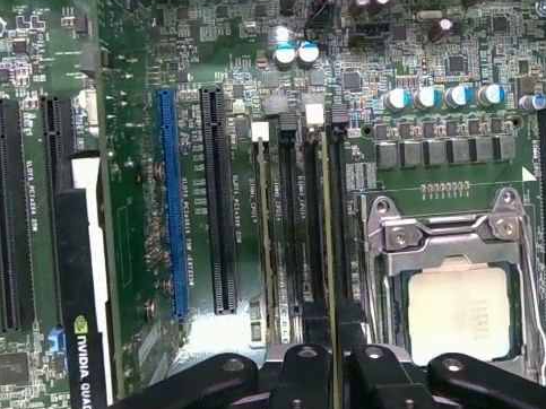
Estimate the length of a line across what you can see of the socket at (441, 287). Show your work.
Actual size ≈ 6.7 cm
Edges: (384, 292), (535, 281)
Size in pixels = √((535 − 384)² + (292 − 281)²) = 151 px
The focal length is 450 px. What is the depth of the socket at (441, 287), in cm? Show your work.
Distance = focal length × actual size ÷ size in pixels = 450 × 6.7 ÷ 151 = 20.0 cm
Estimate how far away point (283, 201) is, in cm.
18.5
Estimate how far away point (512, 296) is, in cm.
19.0
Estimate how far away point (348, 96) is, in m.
0.19
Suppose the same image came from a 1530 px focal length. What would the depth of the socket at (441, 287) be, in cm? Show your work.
Distance = focal length × actual size ÷ size in pixels = 1530 × 6.7 ÷ 151 = 67.9 cm
